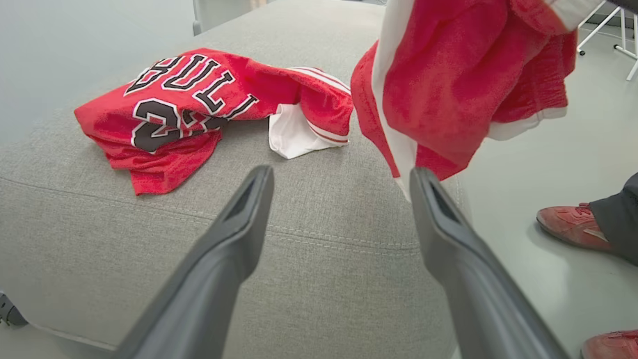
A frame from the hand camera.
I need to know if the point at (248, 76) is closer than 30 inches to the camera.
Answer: yes
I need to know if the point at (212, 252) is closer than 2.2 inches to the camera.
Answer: no
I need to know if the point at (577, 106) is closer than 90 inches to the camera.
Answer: yes
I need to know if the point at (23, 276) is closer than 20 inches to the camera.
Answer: yes
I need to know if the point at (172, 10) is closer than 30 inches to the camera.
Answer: no
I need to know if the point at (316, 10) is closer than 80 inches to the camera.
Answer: yes
